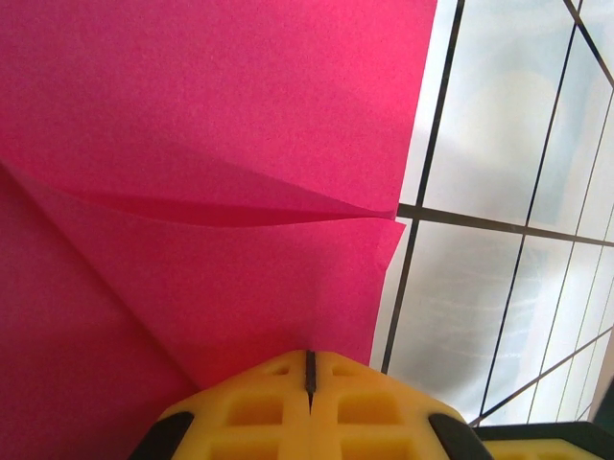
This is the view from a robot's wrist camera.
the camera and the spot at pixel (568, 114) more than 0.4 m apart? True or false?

false

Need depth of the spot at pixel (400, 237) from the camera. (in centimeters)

11.2

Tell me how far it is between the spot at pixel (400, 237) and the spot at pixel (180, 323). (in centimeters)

6.8

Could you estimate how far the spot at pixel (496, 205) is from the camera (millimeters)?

155

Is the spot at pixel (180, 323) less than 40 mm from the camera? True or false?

false

